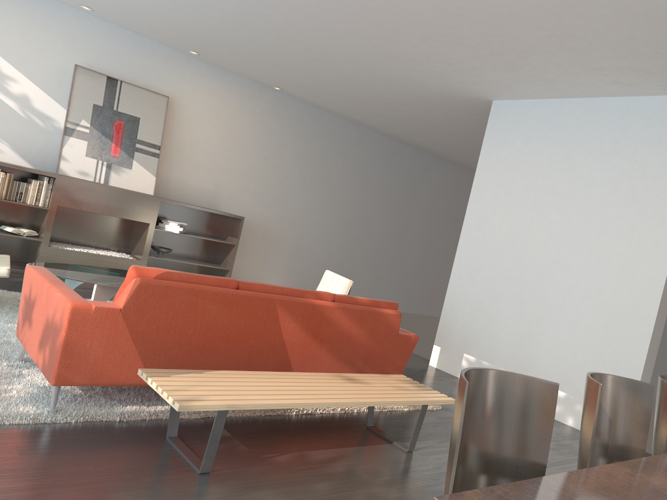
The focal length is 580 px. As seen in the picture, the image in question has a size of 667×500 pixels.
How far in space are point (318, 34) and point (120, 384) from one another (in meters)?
4.06

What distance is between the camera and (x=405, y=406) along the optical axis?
465 centimetres

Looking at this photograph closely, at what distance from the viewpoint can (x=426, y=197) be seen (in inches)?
448

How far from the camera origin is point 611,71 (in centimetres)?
496

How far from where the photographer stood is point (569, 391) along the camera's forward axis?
5.44m

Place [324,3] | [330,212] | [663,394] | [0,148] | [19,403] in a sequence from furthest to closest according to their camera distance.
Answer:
[330,212] > [0,148] > [324,3] > [19,403] > [663,394]

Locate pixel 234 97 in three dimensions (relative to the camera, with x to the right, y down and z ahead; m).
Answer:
(-1.44, -2.16, 8.43)

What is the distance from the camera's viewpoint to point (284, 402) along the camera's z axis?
294cm

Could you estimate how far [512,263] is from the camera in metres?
6.12

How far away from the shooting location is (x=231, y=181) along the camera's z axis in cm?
863

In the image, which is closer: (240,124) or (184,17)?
(184,17)

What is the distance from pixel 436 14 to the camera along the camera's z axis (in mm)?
4643

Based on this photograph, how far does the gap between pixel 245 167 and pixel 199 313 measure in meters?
5.75

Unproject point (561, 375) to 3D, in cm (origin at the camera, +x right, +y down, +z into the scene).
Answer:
(218, 125, 552)

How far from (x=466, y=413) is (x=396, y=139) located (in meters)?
9.23

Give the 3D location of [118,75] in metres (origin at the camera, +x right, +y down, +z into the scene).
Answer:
(-2.74, -2.17, 7.37)

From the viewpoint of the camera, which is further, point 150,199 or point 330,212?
point 330,212

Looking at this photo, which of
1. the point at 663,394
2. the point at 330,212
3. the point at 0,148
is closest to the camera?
the point at 663,394

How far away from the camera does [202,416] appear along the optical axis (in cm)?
345

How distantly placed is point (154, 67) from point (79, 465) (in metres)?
6.20

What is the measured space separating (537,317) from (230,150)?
195 inches

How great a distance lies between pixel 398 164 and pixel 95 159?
5.53m

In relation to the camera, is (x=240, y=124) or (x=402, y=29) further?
(x=240, y=124)
